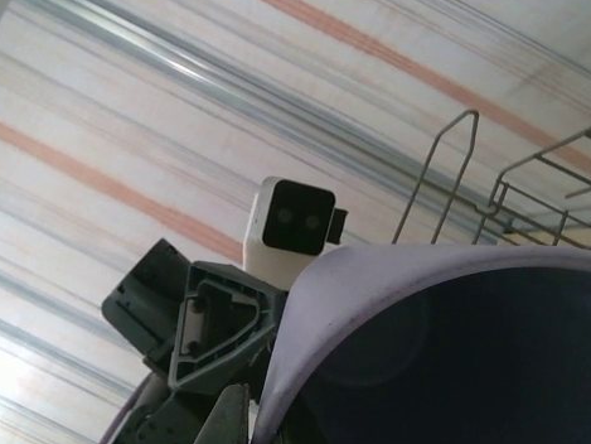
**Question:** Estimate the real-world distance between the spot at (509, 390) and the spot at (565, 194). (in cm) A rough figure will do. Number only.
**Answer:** 62

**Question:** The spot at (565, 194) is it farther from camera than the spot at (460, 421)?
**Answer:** Yes

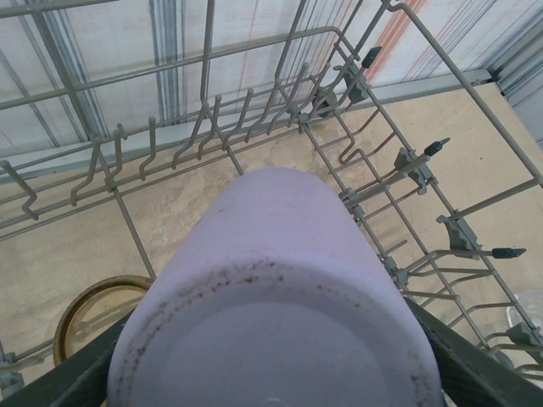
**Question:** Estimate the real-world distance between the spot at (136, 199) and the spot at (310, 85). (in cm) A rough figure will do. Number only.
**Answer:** 23

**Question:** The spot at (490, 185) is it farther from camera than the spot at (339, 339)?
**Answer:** Yes

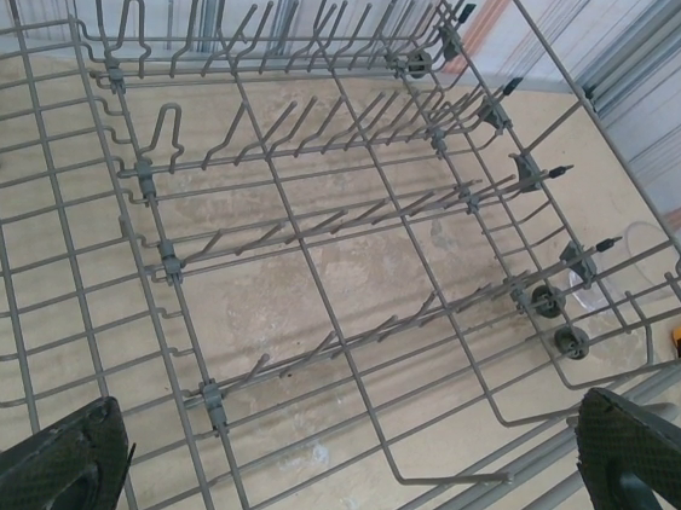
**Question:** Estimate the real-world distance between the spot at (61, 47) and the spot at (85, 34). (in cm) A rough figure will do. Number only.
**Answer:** 4

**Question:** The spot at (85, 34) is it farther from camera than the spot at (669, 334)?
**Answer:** No

